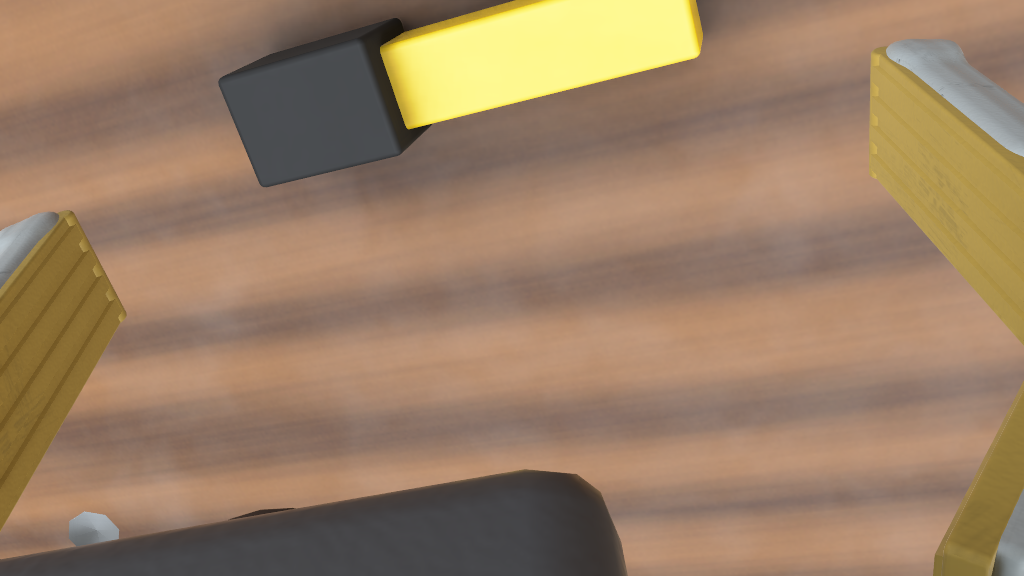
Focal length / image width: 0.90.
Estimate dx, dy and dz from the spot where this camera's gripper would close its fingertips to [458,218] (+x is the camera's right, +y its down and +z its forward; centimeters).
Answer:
(-1.1, -0.6, 15.0)

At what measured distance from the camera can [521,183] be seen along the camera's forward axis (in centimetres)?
31.1

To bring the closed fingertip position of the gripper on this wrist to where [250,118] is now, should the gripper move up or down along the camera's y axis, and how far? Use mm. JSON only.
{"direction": "up", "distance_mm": 33}

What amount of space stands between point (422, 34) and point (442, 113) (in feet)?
0.077

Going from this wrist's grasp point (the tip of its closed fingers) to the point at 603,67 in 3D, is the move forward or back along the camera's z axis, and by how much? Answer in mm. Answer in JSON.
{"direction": "forward", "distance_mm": 90}

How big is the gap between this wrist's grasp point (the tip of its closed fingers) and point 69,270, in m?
0.074

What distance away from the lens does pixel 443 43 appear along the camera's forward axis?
10.59 inches

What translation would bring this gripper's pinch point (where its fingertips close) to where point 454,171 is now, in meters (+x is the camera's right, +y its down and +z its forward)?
(-0.012, -0.021, 0.142)

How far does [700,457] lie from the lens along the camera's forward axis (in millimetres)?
342

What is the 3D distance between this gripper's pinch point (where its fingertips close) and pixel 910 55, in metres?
0.077

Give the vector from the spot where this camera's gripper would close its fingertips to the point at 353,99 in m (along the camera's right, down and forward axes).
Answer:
(-0.039, -0.037, 0.100)

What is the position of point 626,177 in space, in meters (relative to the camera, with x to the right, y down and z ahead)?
(0.037, -0.036, 0.302)

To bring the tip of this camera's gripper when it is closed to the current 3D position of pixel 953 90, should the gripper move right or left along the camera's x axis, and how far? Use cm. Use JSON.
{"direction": "right", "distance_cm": 7.3}

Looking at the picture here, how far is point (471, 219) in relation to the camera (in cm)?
32.0

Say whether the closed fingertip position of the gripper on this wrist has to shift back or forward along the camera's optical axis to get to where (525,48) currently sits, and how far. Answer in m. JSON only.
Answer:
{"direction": "forward", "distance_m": 0.093}

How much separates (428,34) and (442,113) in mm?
23

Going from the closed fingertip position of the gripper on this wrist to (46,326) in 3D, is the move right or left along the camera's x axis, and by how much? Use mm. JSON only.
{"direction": "left", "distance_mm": 71}

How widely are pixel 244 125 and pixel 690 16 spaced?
0.136 meters

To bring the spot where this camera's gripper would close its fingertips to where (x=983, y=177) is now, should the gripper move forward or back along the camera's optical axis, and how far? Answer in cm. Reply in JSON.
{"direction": "back", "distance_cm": 4.5}

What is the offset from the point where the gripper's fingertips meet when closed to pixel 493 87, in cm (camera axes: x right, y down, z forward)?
(0.2, -4.0, 10.0)
